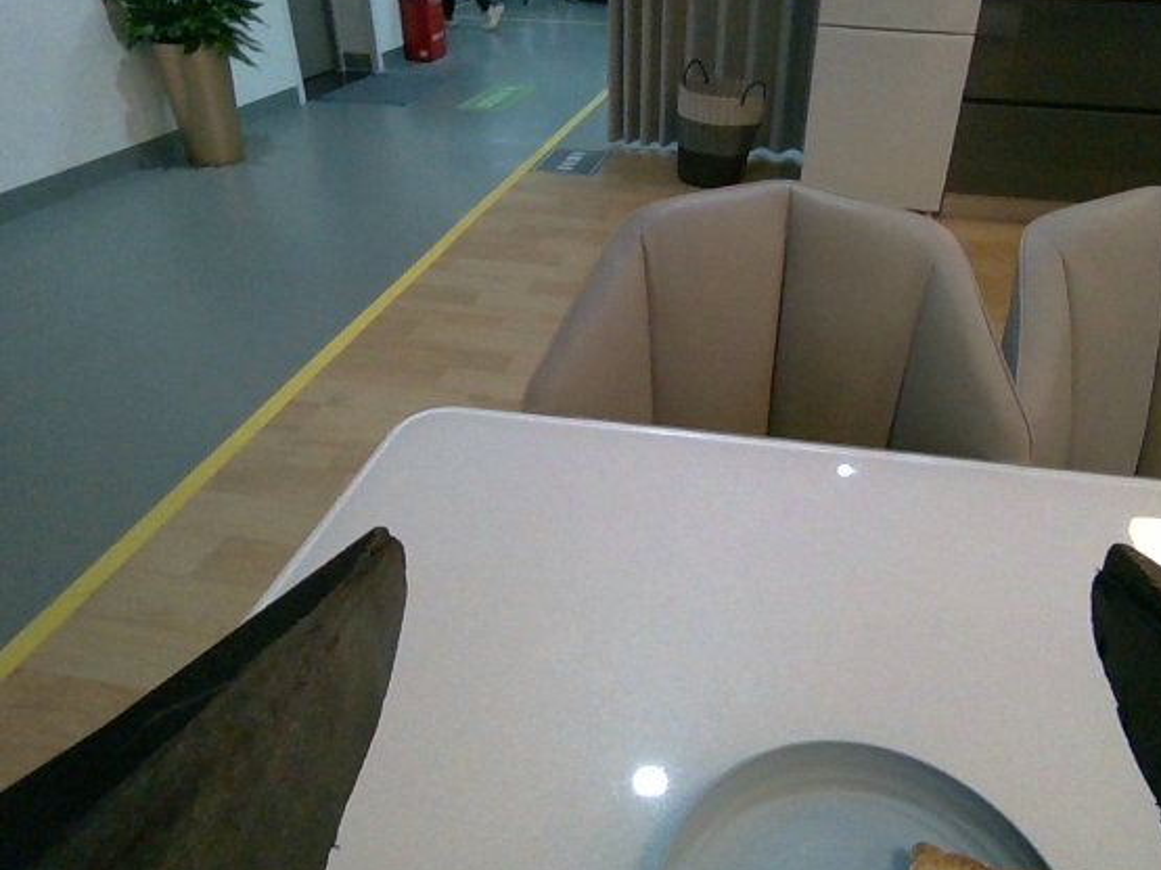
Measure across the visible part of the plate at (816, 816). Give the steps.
Physical size ≈ 16.0 cm
Edge pixels: (687, 810), (996, 810)
Apparent size = 996 - 687 = 309 px
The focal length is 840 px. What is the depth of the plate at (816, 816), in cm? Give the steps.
Distance = focal length × physical size / apparent size = 840 × 16.0 / 309 = 43.5 cm
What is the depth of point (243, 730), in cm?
6.8
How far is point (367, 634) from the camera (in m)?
0.088
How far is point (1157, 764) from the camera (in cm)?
8.9
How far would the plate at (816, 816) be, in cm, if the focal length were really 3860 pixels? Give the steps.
Distance = focal length × physical size / apparent size = 3860 × 16.0 / 309 = 199.9 cm
